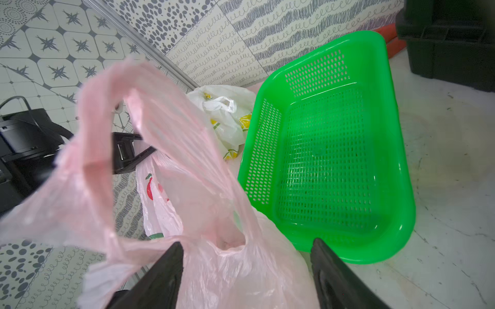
Find: distance between gripper tips and the white bag at 225,102.
A: 67.5 cm
B: 35.6 cm
C: 128.1 cm
B
